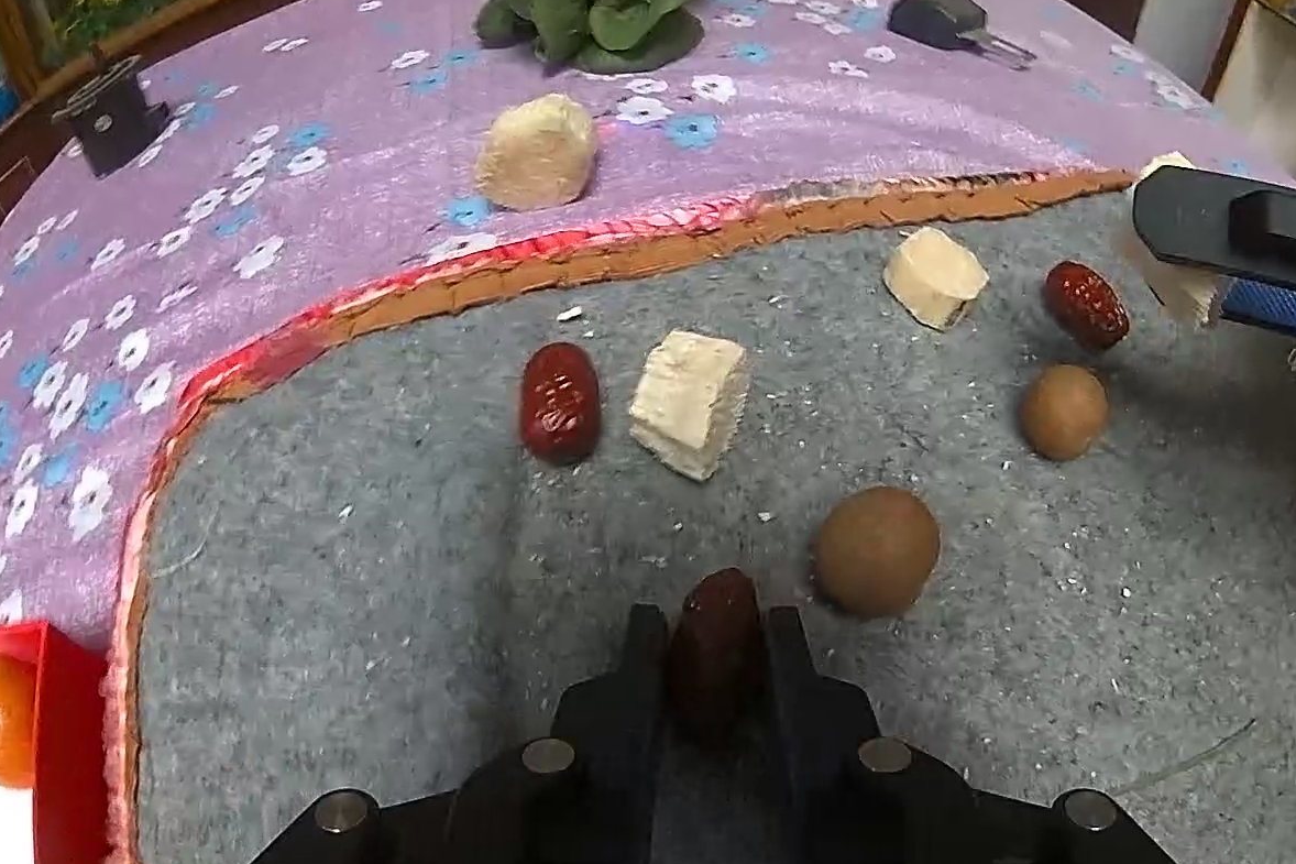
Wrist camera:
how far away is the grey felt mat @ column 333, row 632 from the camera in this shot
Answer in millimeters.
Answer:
About 126 millimeters
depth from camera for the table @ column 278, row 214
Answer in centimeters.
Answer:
About 22 centimeters
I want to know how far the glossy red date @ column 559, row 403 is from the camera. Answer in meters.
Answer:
About 0.14 meters
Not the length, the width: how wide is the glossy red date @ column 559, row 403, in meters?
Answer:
About 0.02 meters
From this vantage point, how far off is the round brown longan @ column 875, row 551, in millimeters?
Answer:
About 119 millimeters
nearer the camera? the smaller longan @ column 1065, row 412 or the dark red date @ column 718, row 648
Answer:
The dark red date
